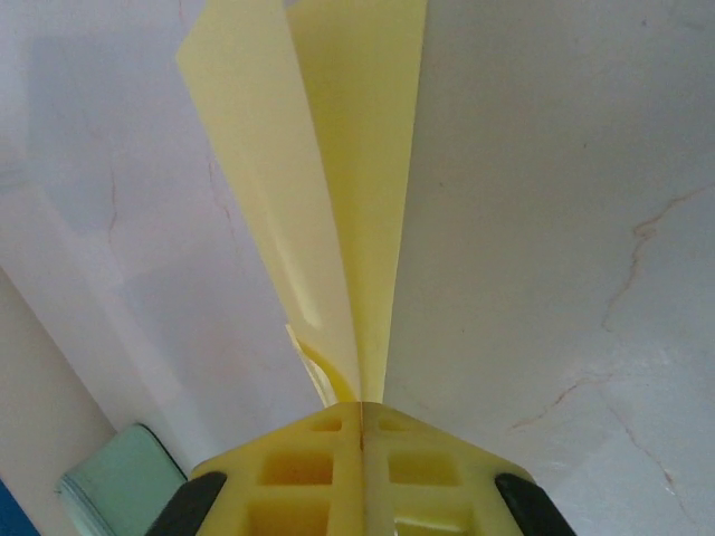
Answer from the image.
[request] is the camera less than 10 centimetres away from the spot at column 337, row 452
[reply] Yes
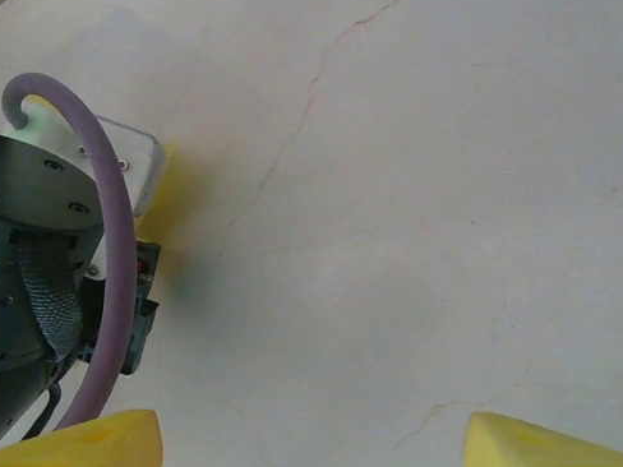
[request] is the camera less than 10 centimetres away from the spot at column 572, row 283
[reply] No
